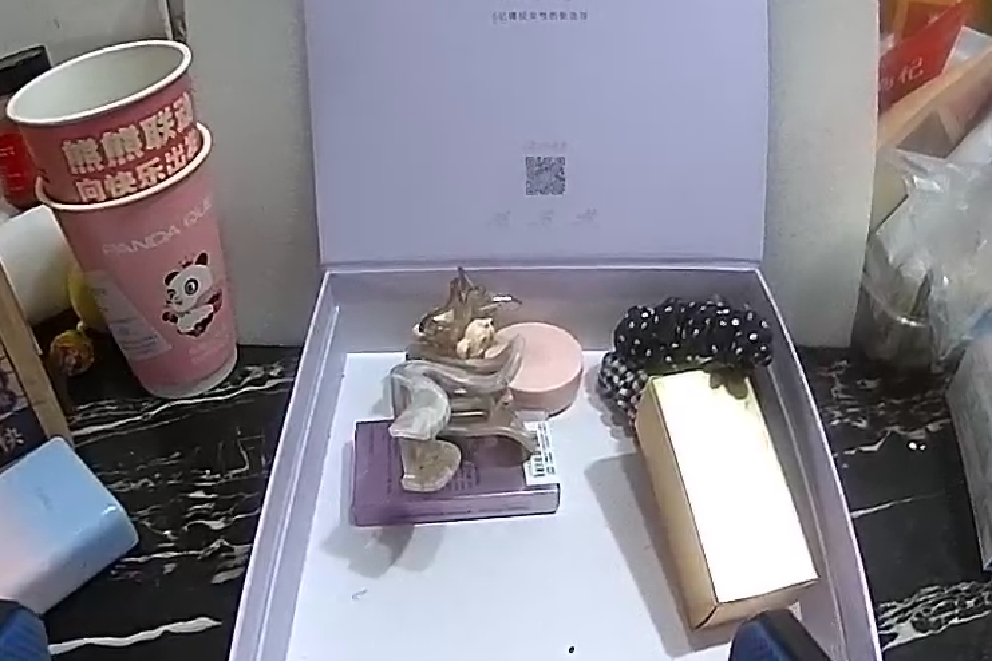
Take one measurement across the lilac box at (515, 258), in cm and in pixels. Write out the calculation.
True size ≈ 22.3 cm
Edge pixels: (320, 248), (757, 271)
Apparent size = √((757 − 320)² + (271 − 248)²) = 438 px
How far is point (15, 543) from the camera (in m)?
0.338
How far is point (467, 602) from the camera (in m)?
0.329
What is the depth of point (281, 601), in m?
0.319
